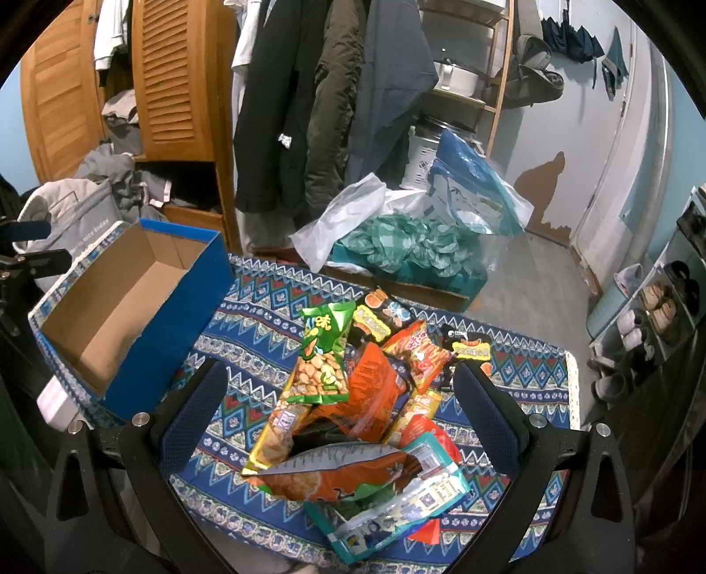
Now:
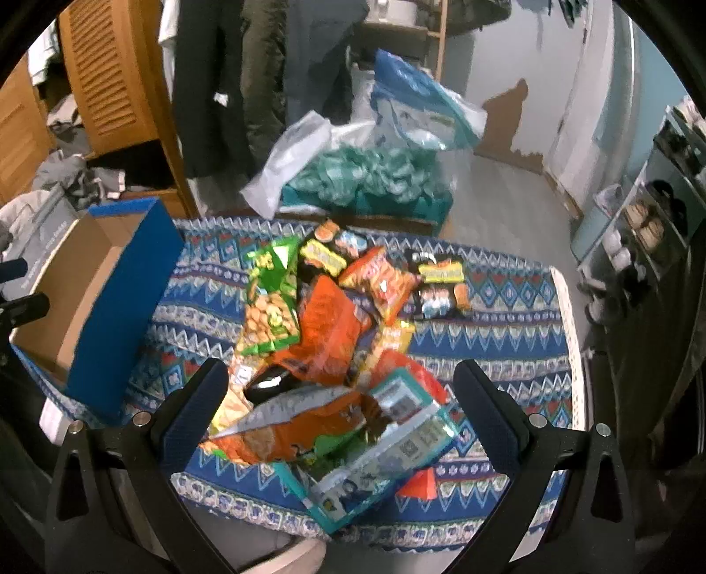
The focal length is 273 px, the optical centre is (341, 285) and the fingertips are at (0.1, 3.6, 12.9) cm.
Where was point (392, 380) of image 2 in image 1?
[420, 442]
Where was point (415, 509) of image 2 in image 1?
[420, 552]
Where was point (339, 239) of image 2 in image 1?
[386, 308]
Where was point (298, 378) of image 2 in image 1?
[343, 432]
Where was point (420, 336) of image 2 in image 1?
[444, 404]
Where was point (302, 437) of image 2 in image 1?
[346, 483]
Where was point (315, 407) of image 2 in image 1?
[364, 460]
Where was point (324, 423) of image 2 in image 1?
[369, 474]
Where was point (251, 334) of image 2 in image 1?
[301, 386]
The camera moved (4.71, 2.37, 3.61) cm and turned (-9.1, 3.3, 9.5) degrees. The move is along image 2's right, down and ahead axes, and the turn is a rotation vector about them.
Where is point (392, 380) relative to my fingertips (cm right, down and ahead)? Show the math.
In image 1: (420, 442)
Lens distortion: too large to triangulate
Depth by eye ≈ 25.3 cm
Right of the camera ≈ 5.0 cm
Down from the camera ≈ 9.3 cm
Offset = (right, down, depth) - fingertips = (5.0, 9.3, 25.3) - (0.1, 3.6, 12.9) = (4.9, 5.7, 12.4) cm
Between the fingers? no
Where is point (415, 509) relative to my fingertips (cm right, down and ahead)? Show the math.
In image 1: (420, 552)
Lens distortion: too large to triangulate
Depth by eye ≈ 19.8 cm
Right of the camera ≈ 7.5 cm
Down from the camera ≈ 22.6 cm
Offset = (right, down, depth) - fingertips = (7.5, 22.6, 19.8) - (0.1, 3.6, 12.9) = (7.4, 19.0, 6.9) cm
Between the fingers? no
